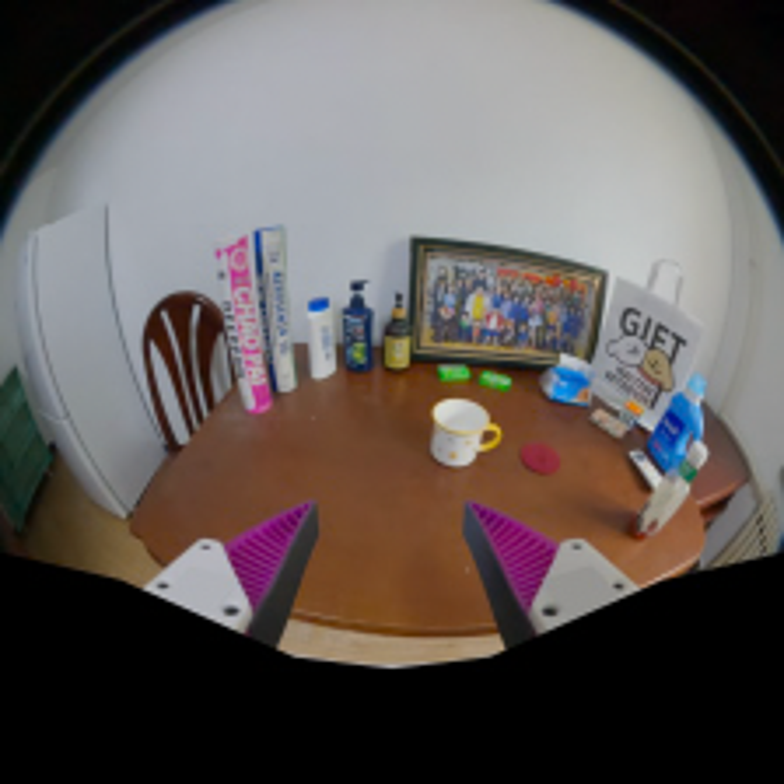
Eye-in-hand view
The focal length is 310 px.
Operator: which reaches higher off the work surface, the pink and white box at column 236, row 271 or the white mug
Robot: the pink and white box
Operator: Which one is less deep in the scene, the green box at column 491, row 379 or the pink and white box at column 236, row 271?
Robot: the pink and white box
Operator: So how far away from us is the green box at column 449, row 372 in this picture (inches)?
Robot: approximately 30.6 in
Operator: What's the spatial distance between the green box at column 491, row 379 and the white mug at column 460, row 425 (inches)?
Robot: approximately 9.9 in
